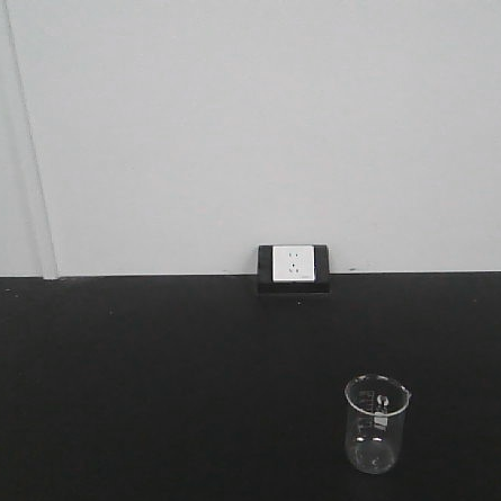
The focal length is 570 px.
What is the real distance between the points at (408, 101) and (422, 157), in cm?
11.1
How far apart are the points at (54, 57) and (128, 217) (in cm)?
32.1
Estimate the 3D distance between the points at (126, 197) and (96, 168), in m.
0.079
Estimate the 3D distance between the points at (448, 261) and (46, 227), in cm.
83.3
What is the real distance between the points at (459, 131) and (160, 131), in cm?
57.4
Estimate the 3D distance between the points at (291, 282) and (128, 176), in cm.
37.7
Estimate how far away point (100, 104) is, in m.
1.045
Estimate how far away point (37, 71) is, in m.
1.013
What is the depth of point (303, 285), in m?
1.108
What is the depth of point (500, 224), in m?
1.169
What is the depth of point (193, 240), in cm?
115.8
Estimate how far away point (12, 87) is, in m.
1.011
